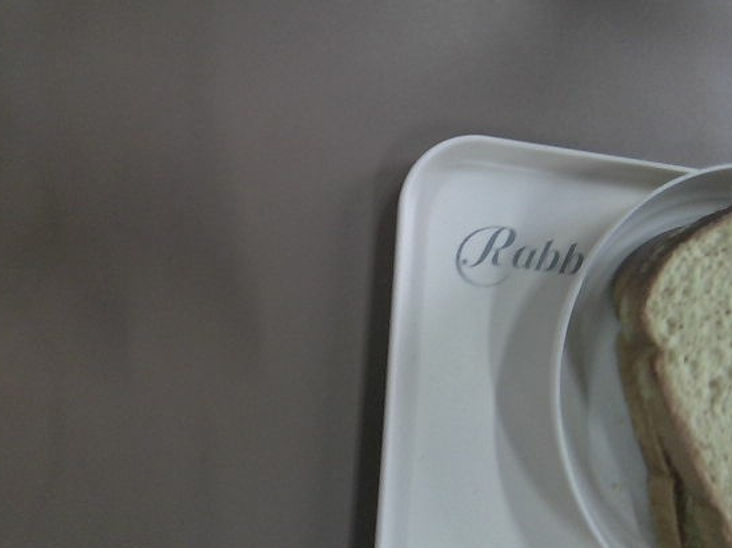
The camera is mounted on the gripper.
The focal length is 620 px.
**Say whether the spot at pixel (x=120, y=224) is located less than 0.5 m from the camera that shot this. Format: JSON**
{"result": true}

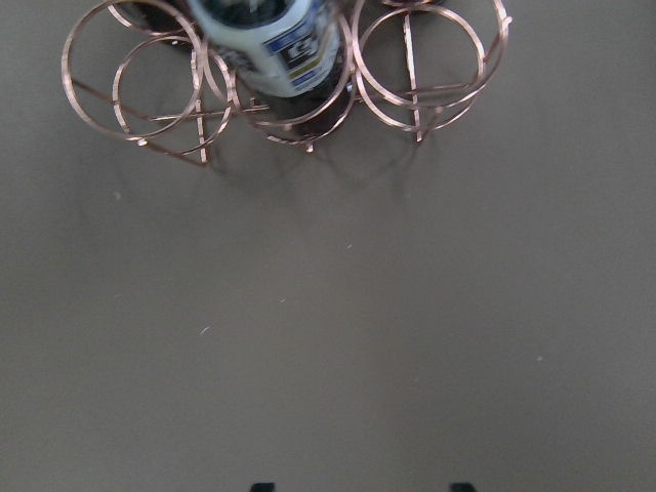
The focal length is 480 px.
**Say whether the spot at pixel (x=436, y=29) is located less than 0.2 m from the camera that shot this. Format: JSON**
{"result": false}

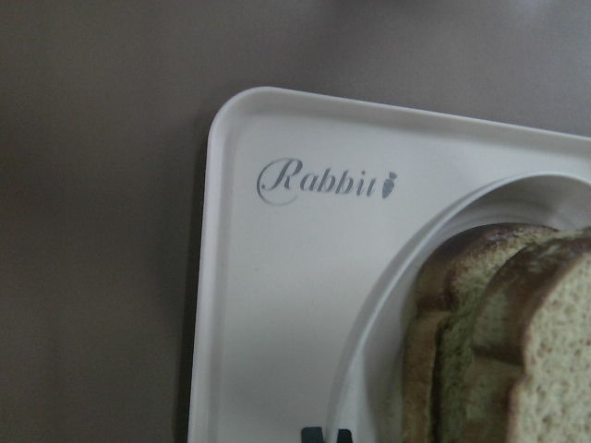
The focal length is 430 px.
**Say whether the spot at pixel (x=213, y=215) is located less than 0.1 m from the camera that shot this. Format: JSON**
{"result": false}

